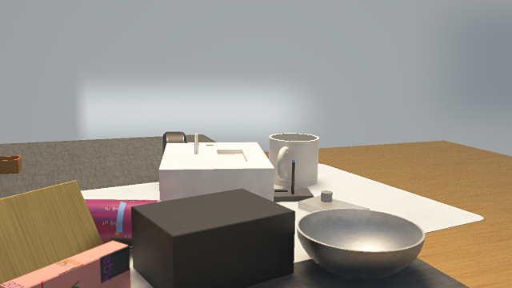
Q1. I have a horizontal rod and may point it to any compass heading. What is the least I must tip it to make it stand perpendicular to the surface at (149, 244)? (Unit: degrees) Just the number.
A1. 0

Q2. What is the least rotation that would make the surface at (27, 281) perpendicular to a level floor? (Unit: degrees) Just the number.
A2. 90

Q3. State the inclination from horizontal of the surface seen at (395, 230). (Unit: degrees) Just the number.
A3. 66

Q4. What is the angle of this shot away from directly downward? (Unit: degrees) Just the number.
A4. 80

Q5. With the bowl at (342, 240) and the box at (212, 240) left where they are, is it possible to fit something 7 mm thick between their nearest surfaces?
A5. No

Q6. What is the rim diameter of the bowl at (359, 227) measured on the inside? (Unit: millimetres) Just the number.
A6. 122

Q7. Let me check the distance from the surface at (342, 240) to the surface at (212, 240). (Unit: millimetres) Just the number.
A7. 179

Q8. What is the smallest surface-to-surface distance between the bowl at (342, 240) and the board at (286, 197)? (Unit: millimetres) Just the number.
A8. 171

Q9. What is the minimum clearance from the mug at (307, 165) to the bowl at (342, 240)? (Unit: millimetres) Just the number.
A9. 222

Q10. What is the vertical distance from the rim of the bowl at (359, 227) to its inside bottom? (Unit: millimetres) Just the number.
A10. 40

